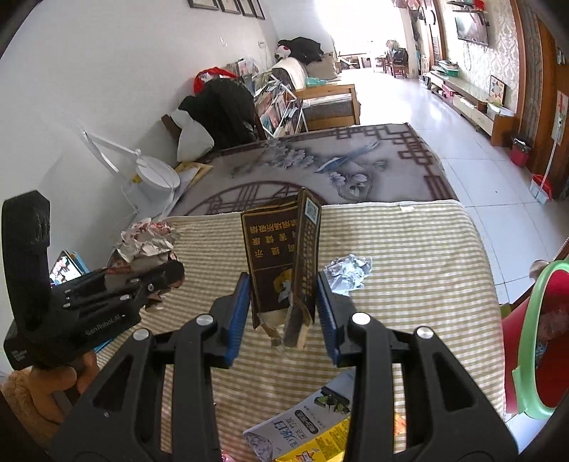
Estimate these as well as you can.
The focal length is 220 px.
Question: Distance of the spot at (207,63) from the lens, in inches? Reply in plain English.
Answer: The distance from the camera to the spot at (207,63) is 39.3 in.

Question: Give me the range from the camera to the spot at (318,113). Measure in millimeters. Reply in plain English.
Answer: From the lens, the spot at (318,113) is about 1803 mm away.

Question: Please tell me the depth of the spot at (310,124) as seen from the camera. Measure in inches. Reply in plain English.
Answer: The distance from the camera to the spot at (310,124) is 74.2 in.

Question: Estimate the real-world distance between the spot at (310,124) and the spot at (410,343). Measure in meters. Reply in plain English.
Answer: The distance of the spot at (310,124) from the spot at (410,343) is about 2.068 m.

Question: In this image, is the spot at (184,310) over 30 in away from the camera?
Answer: no

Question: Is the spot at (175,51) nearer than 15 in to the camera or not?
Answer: no

